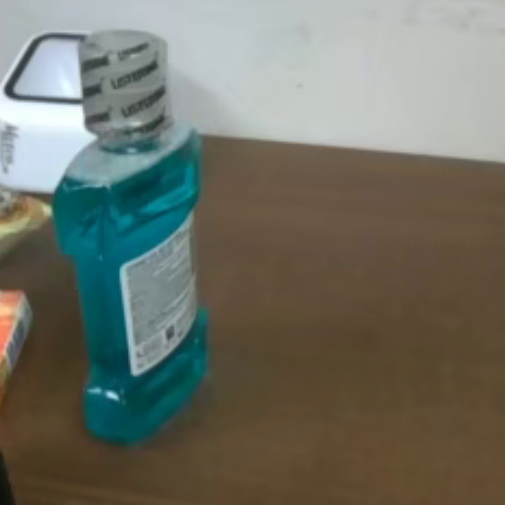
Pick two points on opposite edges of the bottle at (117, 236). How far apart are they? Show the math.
True size ≈ 5.4 cm
Opposite edges: (58, 239), (192, 234)
Size in the image = sqrt((192 - 58)^2 + (239 - 234)^2) = 134 px
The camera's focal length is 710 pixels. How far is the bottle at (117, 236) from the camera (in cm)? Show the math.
Depth = focal length * true size / size in the image = 710 * 5.4 / 134 = 28.6 cm
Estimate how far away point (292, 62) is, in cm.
60.2
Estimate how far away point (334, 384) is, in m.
0.363
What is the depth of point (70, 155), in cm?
50.5
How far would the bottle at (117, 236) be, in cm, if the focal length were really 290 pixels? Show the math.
Depth = focal length * true size / size in the image = 290 * 5.4 / 134 = 11.7 cm
